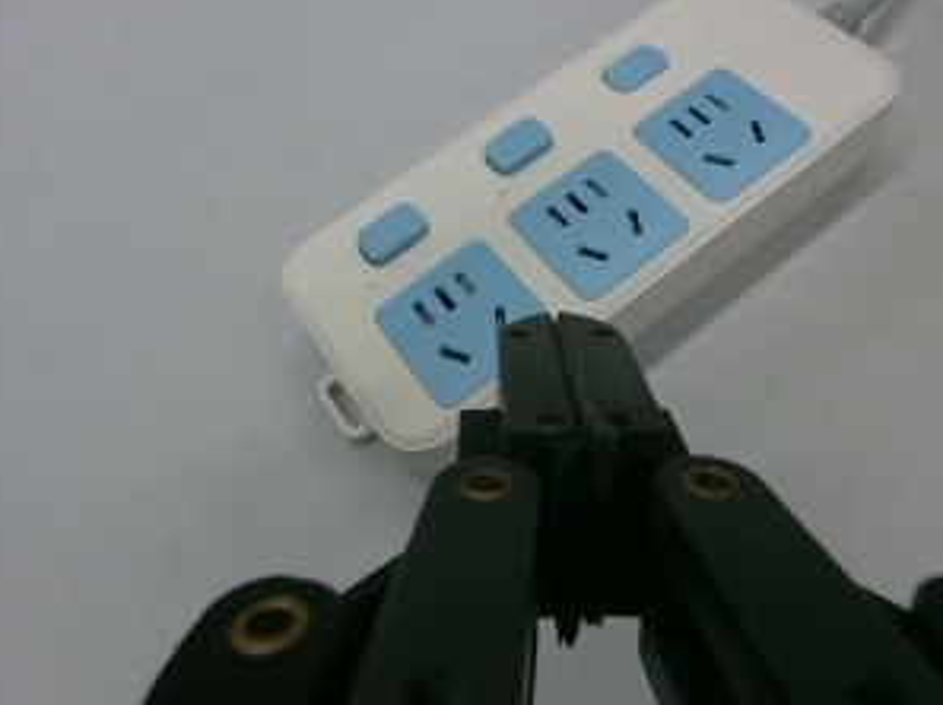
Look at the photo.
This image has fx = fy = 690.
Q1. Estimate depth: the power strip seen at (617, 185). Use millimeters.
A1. 179 millimeters.

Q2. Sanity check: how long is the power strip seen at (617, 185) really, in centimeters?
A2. 17.9 centimeters.

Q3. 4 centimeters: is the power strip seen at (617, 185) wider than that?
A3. Yes.

